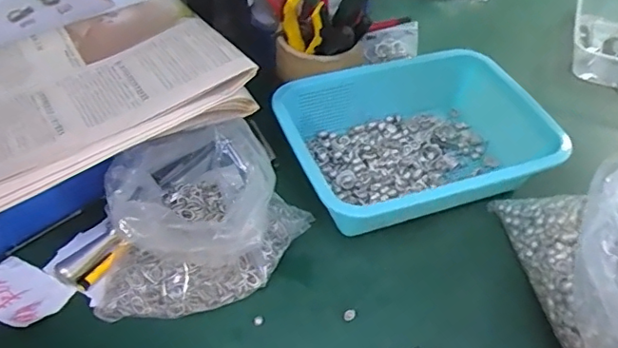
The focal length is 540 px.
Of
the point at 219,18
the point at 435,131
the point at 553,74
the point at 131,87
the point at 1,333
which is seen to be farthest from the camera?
the point at 553,74

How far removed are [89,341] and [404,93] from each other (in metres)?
0.43

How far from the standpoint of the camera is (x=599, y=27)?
0.83m

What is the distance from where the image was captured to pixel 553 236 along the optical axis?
0.49 meters

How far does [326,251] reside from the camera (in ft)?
1.74

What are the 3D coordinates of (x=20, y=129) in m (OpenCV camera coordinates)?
(-0.259, -0.040, 0.488)

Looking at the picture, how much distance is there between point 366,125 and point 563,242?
0.839 feet

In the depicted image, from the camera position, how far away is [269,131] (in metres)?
0.67

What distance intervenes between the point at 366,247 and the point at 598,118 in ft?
1.34

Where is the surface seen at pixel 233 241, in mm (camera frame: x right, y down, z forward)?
(-63, 57, 454)

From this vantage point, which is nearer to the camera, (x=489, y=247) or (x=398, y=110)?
(x=489, y=247)

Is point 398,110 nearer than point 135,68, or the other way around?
point 135,68

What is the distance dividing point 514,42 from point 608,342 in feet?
1.78

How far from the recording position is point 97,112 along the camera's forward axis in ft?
1.61

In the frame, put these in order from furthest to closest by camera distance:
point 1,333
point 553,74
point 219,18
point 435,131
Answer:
1. point 553,74
2. point 435,131
3. point 219,18
4. point 1,333

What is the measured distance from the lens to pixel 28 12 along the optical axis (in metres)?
0.63

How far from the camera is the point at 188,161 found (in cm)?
56.1

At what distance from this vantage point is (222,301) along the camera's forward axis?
0.48 metres

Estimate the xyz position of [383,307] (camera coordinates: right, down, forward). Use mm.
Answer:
(67, 120, 490)

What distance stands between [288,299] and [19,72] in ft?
1.15

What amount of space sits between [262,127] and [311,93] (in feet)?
0.28

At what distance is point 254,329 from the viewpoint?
0.47 m
